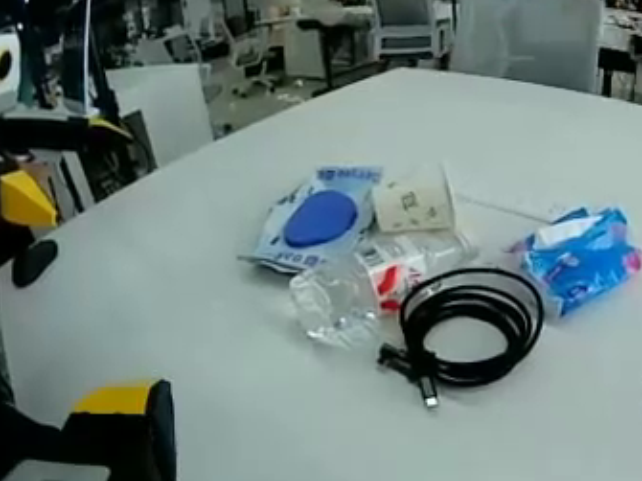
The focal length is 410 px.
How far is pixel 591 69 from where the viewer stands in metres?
0.870

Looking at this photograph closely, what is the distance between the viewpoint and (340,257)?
361mm

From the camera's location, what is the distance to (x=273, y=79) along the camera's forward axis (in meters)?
4.752

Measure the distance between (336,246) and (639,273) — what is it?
334mm

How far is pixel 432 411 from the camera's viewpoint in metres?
0.277

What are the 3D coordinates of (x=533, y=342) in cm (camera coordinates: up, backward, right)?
(-8.4, -28.0, 16.3)

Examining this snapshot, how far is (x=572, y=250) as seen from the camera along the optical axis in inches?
12.93

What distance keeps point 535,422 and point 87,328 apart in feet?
1.514

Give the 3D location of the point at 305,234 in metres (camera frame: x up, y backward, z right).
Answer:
(0.006, -0.466, -0.018)

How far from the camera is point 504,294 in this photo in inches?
13.12

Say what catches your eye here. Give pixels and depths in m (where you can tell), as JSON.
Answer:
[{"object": "black cable", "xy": [466, 317]}, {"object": "blue pack", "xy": [579, 255], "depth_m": 0.327}]

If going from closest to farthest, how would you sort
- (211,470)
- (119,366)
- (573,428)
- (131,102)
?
(573,428), (211,470), (119,366), (131,102)

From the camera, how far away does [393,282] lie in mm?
339

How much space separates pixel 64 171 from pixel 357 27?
10.147ft

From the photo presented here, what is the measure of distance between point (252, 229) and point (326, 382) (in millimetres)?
264

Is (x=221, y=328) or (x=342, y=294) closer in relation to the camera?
(x=342, y=294)

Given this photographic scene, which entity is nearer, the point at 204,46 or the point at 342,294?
the point at 342,294

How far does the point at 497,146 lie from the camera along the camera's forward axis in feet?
2.022
